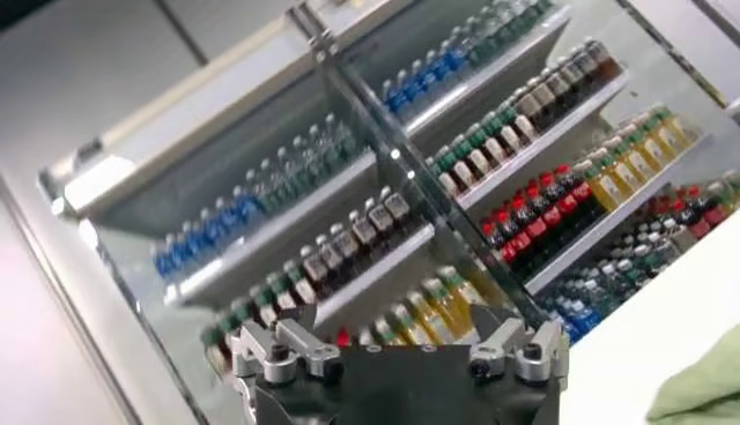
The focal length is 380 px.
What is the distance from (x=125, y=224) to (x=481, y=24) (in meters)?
1.55

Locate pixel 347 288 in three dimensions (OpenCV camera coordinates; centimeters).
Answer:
(-7.6, 22.9, 126.3)

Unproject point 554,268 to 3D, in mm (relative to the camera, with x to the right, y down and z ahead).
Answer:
(607, 164, 1252)

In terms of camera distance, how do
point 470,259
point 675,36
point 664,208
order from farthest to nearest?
point 675,36, point 664,208, point 470,259

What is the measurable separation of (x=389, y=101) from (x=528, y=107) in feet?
1.73

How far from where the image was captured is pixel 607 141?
1427 mm

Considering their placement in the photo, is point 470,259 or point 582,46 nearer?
point 470,259

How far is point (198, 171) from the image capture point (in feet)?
4.53

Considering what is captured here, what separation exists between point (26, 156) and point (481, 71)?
94.37 inches

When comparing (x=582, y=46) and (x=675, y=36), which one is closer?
(x=582, y=46)

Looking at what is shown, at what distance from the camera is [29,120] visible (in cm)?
209.7

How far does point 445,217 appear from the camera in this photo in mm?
1217

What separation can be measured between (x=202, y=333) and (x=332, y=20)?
119.3cm

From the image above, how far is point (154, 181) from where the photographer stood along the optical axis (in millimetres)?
1294

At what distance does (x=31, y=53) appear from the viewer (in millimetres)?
2166

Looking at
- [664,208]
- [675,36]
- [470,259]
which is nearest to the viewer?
[470,259]

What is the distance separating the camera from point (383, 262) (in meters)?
1.27

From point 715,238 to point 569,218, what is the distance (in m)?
0.79

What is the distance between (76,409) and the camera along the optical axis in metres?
1.82

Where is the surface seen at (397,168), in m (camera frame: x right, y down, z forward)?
(0.089, -0.168, 1.267)

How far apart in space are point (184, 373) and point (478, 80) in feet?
4.68

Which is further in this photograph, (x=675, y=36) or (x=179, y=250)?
(x=675, y=36)

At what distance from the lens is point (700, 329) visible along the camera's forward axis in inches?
16.31
